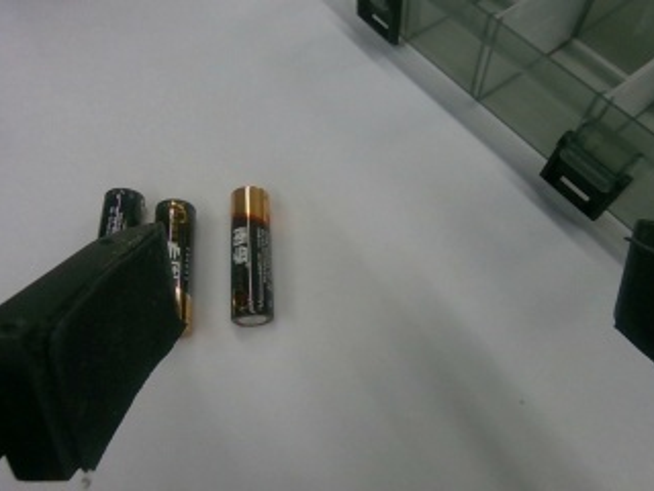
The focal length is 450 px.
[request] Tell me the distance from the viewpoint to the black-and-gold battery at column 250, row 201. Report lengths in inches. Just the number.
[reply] 6.3
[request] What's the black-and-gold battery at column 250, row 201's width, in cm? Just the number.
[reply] 1.3
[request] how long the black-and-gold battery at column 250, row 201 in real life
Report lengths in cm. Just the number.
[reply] 5.0
